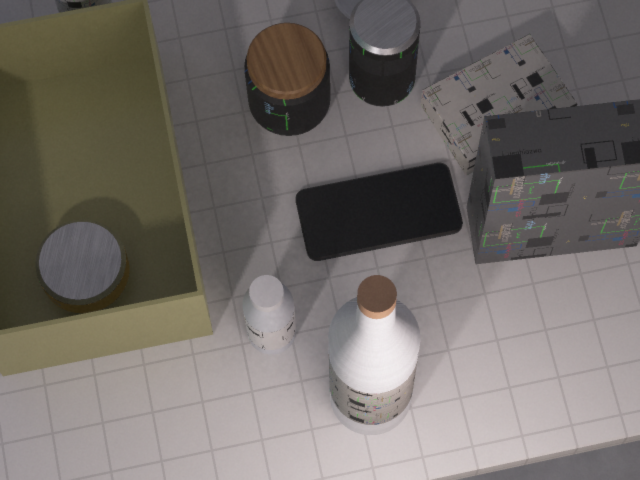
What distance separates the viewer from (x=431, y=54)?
5.403 feet

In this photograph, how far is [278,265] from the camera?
5.157ft

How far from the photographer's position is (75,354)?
1520 mm

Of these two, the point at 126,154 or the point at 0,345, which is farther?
the point at 126,154

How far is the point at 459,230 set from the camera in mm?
1577

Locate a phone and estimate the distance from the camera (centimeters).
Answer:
(378, 211), 158.1 centimeters

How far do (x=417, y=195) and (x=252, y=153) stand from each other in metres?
0.168

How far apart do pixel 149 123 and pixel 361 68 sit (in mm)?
221

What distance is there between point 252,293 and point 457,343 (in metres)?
0.222

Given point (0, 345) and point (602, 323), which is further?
point (602, 323)

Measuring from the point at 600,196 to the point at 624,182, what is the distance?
3.2cm

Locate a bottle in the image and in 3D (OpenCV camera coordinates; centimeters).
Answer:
(373, 358), at (4.3, 9.5, 131.7)

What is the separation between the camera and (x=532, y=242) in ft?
5.013

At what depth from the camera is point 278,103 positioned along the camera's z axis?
1545 millimetres

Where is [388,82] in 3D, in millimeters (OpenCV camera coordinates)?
(65, -151, 1572)

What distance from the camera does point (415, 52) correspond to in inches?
61.07

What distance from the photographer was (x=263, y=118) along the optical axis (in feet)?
5.224

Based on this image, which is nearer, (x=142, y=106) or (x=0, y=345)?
(x=0, y=345)

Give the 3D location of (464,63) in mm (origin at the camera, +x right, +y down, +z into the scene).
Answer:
(144, -176, 1643)
